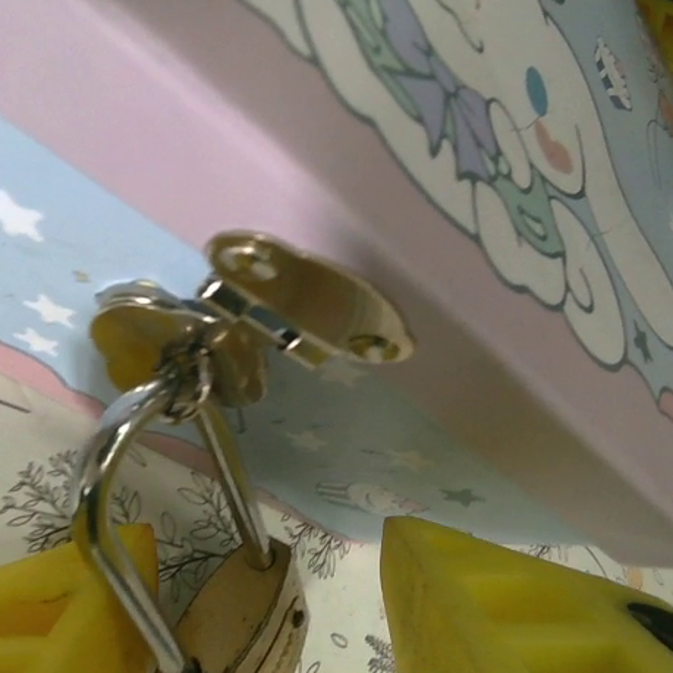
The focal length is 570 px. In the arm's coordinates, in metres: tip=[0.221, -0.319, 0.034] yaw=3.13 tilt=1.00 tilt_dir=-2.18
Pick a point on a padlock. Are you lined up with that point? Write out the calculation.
Padlock: at (251, 620)
Going straight down, the gripper lands at: (234, 547)
Gap right in the picture: about -0.001 m
Gap up in the picture: about -0.011 m
Picture right, in the arm's axes = (cos(yaw), sin(yaw)) = (cos(3.13), sin(3.13)) = (-1.000, 0.012)
Picture up, in the arm's axes = (-sin(yaw), cos(yaw)) = (-0.012, -1.000)
Move = gap right * picture right + gap up * picture up = -0.001 * (-1.000, 0.012) + (-0.011) * (-0.012, -1.000) = (0.001, 0.011) m
Goal = tip + move = (0.221, -0.319) + (0.001, 0.011) = (0.222, -0.308) m
Length of the move = sqrt(0.001^2 + 0.011^2) = 0.011 m
Lined up (within 0.02 m)? 0.011 < 0.02, so yes
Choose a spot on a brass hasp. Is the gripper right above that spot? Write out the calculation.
Brass hasp: at (313, 302)
Going straight down, the gripper lands at: (234, 547)
Gap right in the picture: about -0.030 m (measured parallel to the ground, though from here the point appears right of the landing spot)
Gap up in the picture: about 0.024 m
Picture right, in the arm's axes = (cos(yaw), sin(yaw)) = (cos(3.13), sin(3.13)) = (-1.000, 0.012)
Picture up, in the arm's axes = (-sin(yaw), cos(yaw)) = (-0.012, -1.000)
Move = gap right * picture right + gap up * picture up = -0.030 * (-1.000, 0.012) + 0.024 * (-0.012, -1.000) = (0.030, -0.024) m
Goal = tip + move = (0.221, -0.319) + (0.030, -0.024) = (0.251, -0.343) m
Length of the move = sqrt(0.030^2 + (-0.024)^2) = 0.038 m
Lined up (within 0.02 m)? 0.038 >= 0.02, so no
